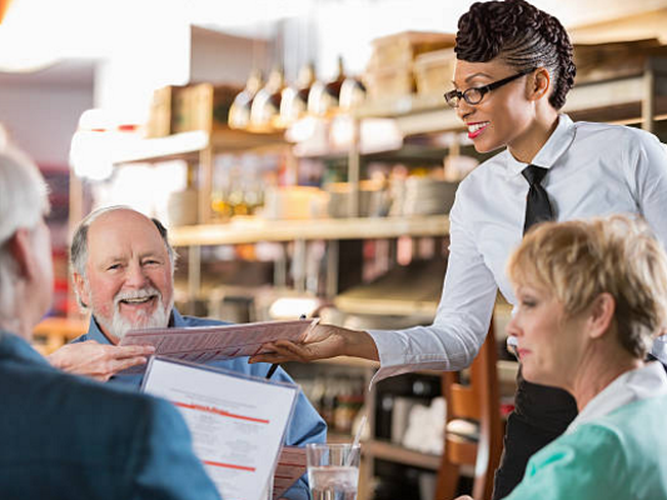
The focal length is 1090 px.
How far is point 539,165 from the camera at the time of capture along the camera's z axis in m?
2.17

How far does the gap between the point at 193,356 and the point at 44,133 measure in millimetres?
12553

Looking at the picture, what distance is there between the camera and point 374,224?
5.48 metres

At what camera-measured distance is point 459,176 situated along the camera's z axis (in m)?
5.49

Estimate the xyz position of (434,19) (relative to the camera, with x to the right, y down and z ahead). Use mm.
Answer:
(664, -1511, 7144)

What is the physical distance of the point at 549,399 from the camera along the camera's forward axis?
205 centimetres

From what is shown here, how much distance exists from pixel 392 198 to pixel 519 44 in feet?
11.1

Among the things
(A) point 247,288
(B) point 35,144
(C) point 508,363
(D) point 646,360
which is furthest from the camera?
(B) point 35,144

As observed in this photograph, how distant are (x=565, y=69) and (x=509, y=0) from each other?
0.18 m

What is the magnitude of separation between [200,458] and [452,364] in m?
0.81

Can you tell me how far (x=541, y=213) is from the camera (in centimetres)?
214

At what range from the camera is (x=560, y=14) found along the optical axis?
6174 mm

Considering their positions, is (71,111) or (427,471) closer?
(427,471)

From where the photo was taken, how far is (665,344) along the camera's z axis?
6.58 ft

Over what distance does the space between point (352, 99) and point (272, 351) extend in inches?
162

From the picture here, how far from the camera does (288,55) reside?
951 centimetres

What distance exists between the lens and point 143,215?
8.25ft

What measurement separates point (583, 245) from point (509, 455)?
0.79 metres

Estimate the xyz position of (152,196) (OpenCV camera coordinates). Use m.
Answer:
(-1.46, -0.43, 8.80)

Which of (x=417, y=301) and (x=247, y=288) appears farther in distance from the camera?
(x=247, y=288)

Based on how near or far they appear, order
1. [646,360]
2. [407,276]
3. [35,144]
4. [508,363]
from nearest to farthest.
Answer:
[646,360] < [508,363] < [407,276] < [35,144]

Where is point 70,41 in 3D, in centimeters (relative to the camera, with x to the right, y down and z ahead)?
(-236, -187, 984)

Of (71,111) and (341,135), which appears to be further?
(71,111)
